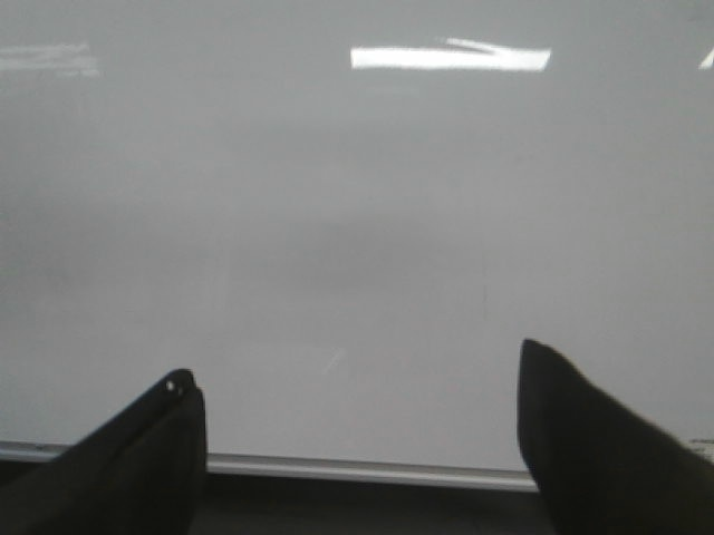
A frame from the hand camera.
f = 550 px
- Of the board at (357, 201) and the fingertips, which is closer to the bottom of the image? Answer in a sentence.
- The fingertips are nearer the bottom of the image than the board at (357, 201).
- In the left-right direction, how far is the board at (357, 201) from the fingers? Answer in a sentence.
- The TCP must translate sideways to align with the board at (357, 201), by 2 mm to the left.
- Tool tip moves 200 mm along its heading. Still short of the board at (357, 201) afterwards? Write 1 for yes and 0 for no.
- 1
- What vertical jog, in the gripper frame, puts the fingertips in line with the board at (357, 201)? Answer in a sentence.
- For the arm to point straight at the board at (357, 201), its up/down shift in the end effector's frame is 28 mm down.
